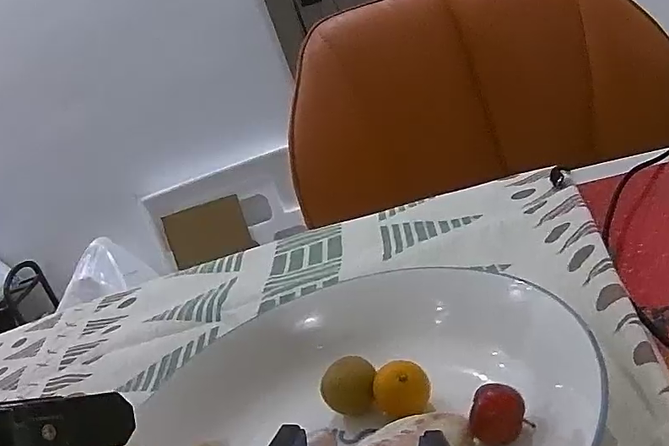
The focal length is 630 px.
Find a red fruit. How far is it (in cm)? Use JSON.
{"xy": [498, 405], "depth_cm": 23.1}
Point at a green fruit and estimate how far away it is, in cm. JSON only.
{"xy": [347, 383], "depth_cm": 27.4}
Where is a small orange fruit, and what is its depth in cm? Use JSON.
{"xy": [399, 383], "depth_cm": 26.2}
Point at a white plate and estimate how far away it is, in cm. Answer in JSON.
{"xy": [474, 329], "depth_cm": 28.0}
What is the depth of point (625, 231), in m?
0.37
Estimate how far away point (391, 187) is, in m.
0.69
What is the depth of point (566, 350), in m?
0.23
